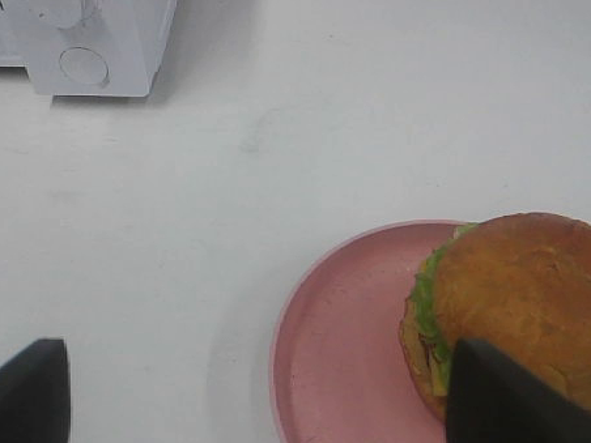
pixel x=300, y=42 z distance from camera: 58.9 centimetres
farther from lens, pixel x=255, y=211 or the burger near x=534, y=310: Pixel x=255, y=211
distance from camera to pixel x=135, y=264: 43.3 centimetres
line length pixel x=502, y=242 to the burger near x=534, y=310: 3.9 centimetres
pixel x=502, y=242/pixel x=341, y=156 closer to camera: Pixel x=502, y=242
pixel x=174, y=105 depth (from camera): 53.3 centimetres
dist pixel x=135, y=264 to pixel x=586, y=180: 32.8 centimetres
